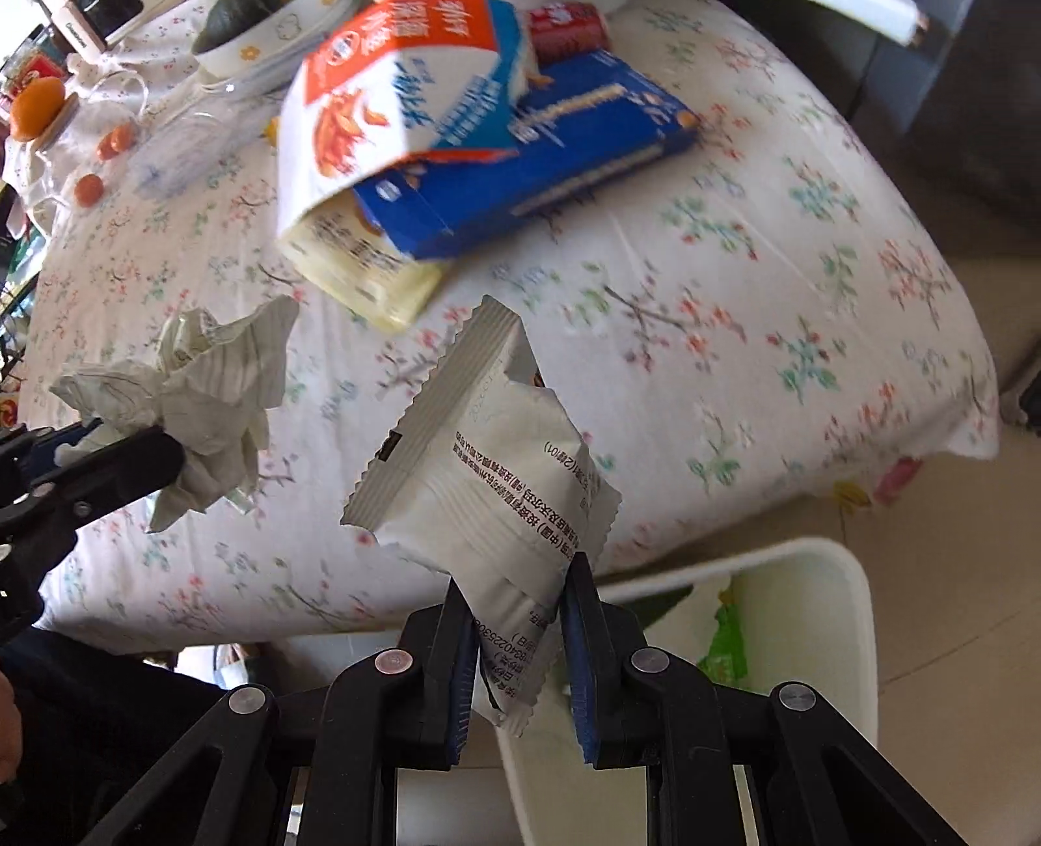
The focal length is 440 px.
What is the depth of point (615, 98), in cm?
20.0
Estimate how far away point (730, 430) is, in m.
0.186
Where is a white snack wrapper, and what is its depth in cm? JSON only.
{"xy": [482, 482], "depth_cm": 9.7}
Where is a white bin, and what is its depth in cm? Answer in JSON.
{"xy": [838, 586], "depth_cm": 20.5}
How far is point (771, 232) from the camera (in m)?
0.202
